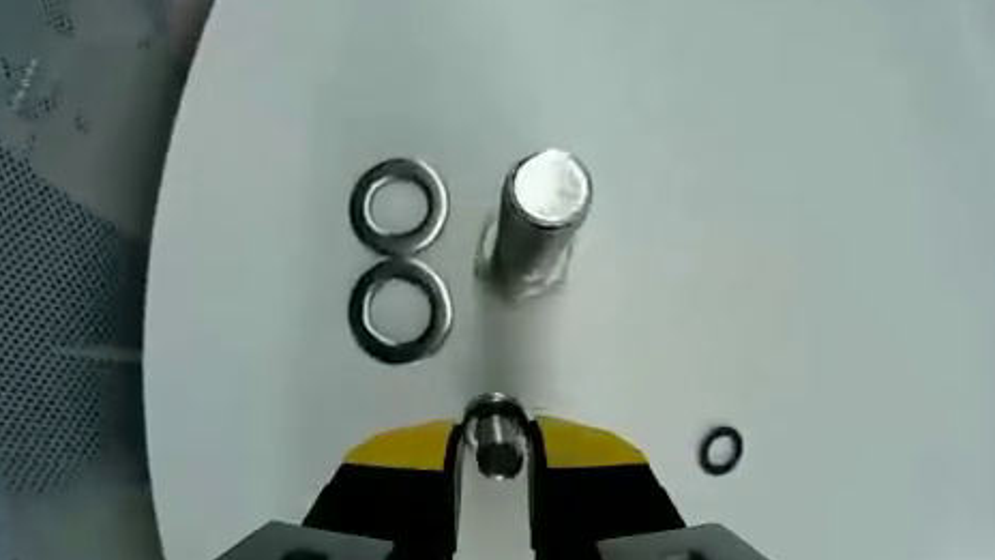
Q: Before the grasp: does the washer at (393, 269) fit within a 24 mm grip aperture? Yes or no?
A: No
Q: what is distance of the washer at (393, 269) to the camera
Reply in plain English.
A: In this image, the depth of the washer at (393, 269) is roughly 15.7 cm.
